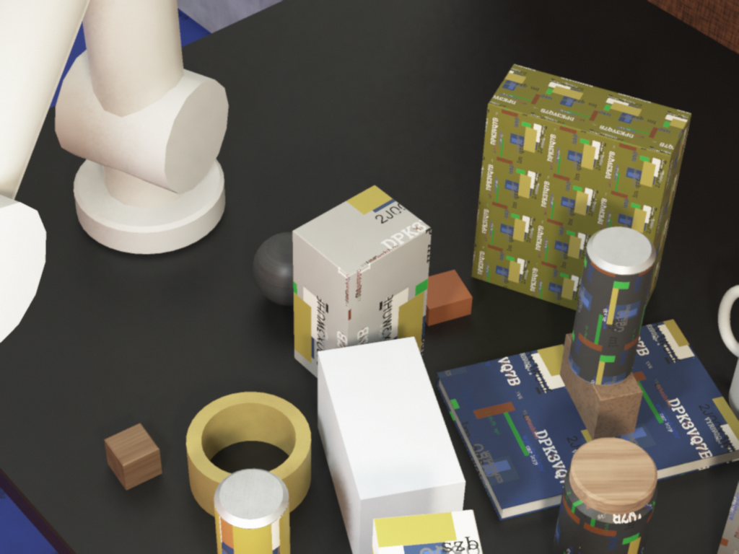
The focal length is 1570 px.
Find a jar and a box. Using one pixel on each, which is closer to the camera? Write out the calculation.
Jar: at (607, 499), depth: about 111.5 cm
Box: at (569, 179), depth: about 134.0 cm
Depths: 111.5 < 134.0
Closer to the camera: jar
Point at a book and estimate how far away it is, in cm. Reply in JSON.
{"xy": [546, 428], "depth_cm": 131.4}
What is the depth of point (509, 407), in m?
1.33
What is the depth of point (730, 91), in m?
1.68
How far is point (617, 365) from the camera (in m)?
1.26
